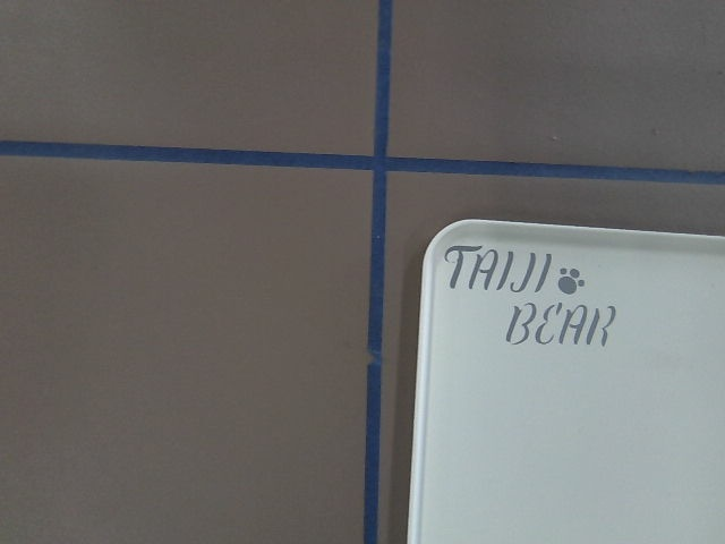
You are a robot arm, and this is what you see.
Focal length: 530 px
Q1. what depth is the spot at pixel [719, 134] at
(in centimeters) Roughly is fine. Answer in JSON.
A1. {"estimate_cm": 40}

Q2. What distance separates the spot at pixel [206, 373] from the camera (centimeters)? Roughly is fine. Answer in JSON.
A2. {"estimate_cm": 36}

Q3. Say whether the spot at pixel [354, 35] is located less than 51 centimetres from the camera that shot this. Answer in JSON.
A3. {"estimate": true}

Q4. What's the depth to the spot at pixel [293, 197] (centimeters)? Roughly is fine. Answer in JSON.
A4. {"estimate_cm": 37}

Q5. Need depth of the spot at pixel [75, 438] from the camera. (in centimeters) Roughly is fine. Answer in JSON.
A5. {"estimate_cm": 35}

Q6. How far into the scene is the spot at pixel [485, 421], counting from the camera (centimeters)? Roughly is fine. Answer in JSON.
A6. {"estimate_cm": 37}

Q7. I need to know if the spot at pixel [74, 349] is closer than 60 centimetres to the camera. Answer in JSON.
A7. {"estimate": true}

